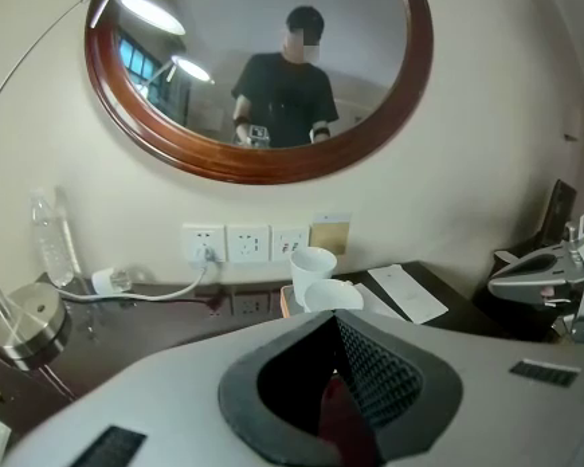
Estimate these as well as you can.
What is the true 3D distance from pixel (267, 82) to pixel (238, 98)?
64 millimetres.
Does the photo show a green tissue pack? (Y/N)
N.
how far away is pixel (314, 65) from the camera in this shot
321 millimetres.
